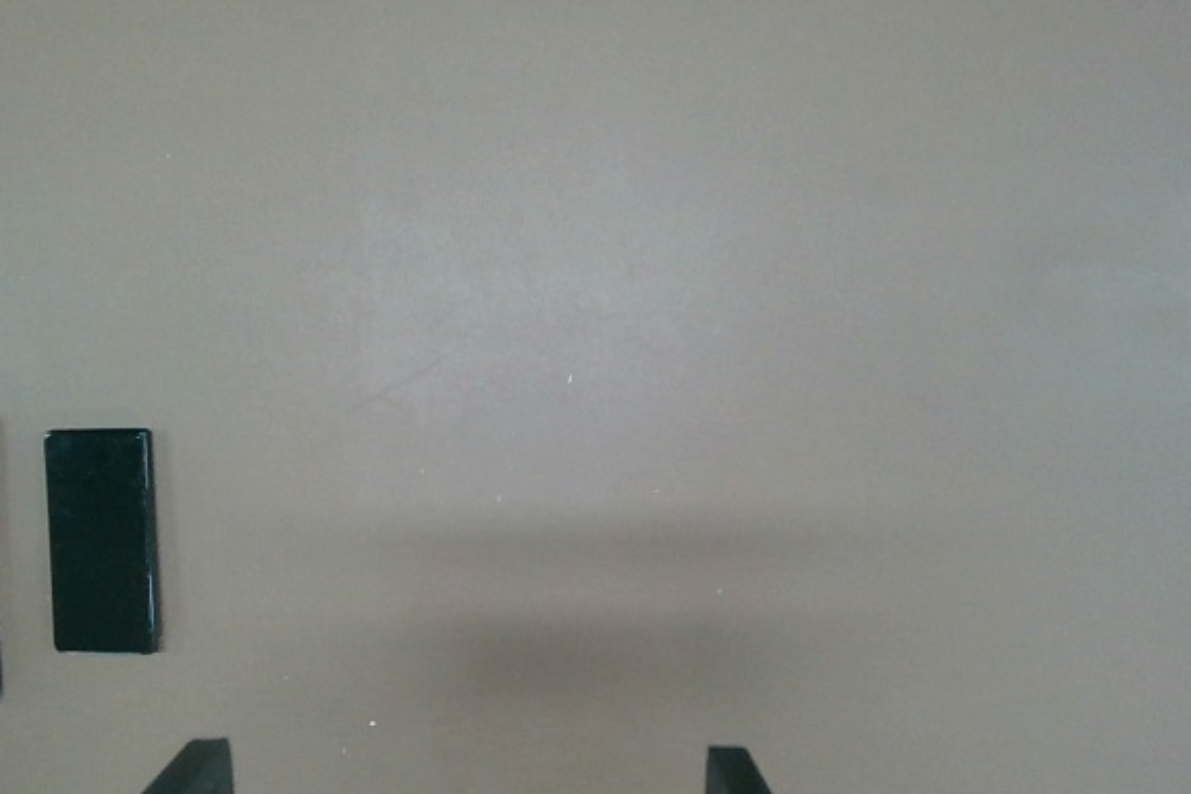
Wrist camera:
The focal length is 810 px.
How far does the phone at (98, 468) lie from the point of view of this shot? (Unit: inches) 21.7
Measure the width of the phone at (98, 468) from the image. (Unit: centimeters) 7.6
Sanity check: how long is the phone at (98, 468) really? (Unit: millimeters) 155
